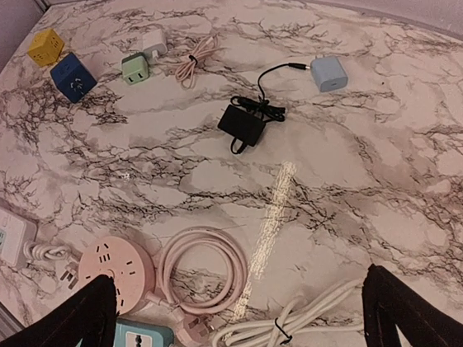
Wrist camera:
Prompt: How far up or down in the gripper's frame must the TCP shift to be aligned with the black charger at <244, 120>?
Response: Down 3.2 cm

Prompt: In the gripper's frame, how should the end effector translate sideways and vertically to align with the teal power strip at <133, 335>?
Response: Left 11.5 cm, down 21.9 cm

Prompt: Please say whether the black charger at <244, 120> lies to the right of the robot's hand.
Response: Yes

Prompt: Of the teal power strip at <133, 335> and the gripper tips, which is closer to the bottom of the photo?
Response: The teal power strip at <133, 335>

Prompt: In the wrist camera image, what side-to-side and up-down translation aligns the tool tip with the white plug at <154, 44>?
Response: Left 13.3 cm, up 5.3 cm

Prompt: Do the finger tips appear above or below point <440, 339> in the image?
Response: Above

